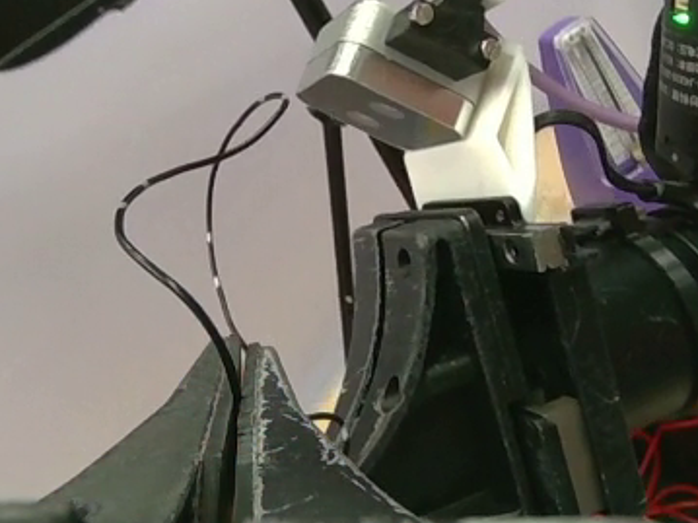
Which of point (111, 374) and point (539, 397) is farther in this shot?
point (111, 374)

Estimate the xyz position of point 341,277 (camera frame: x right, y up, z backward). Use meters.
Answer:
(-0.007, -0.012, -0.587)

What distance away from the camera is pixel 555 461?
0.184 m

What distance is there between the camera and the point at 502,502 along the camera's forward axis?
20.0 centimetres

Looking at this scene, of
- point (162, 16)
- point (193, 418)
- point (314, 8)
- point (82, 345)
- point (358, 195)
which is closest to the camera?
point (193, 418)

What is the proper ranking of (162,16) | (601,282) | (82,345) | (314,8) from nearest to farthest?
(601,282)
(314,8)
(82,345)
(162,16)

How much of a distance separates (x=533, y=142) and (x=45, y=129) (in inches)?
20.10

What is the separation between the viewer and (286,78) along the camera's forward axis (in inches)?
30.44

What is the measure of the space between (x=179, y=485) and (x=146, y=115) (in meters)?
0.626

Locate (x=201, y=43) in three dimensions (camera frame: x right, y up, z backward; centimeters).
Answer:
(-14.0, 20.6, -70.3)

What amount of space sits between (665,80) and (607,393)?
0.298ft

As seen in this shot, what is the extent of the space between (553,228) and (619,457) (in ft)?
0.195

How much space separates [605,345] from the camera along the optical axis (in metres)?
0.186

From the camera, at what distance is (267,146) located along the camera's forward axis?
0.757 metres

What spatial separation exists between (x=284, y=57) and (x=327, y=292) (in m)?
0.249

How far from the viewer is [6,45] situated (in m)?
0.347

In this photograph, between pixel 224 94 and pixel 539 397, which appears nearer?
pixel 539 397

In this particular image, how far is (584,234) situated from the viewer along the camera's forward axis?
0.725ft

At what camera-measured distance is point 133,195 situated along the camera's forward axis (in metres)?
0.652

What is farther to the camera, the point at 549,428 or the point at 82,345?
the point at 82,345

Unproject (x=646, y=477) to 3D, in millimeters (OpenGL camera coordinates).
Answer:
(188, -137, -502)

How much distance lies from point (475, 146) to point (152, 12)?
551mm

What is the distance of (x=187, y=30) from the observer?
0.693 meters
